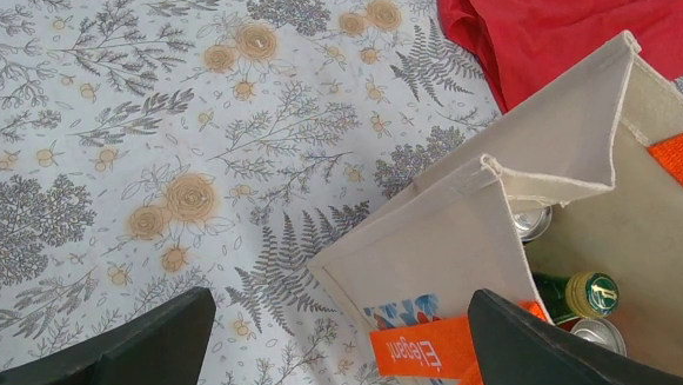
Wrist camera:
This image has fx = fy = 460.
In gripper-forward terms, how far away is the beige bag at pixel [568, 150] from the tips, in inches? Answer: ~4.0 in
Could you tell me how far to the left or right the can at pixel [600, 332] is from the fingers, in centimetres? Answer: right: 19.6 cm
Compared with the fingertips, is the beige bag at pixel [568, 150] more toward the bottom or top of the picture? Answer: top
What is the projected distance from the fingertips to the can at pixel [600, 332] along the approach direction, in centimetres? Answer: ~8.7 cm
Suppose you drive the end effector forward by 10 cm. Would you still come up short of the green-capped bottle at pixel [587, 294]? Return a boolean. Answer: false
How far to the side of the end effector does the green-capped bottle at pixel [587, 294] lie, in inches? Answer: right: 5.6 in
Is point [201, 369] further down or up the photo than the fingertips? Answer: down
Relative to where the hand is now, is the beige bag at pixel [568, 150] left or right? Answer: right
